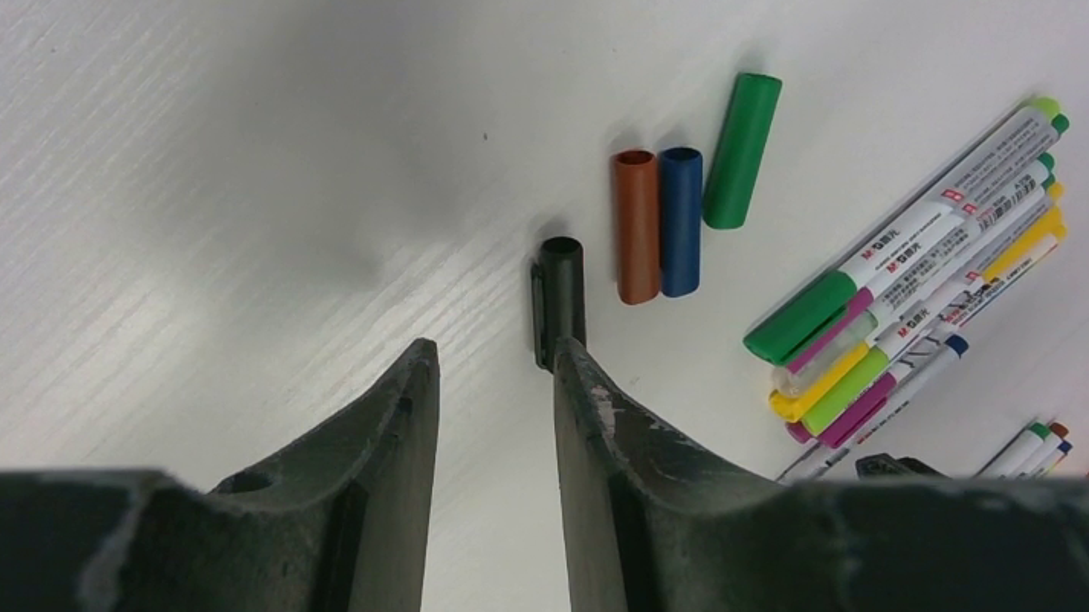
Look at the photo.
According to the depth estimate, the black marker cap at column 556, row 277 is 169mm from the camera.
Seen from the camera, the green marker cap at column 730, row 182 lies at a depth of 181mm.
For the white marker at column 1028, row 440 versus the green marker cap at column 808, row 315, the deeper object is the white marker.
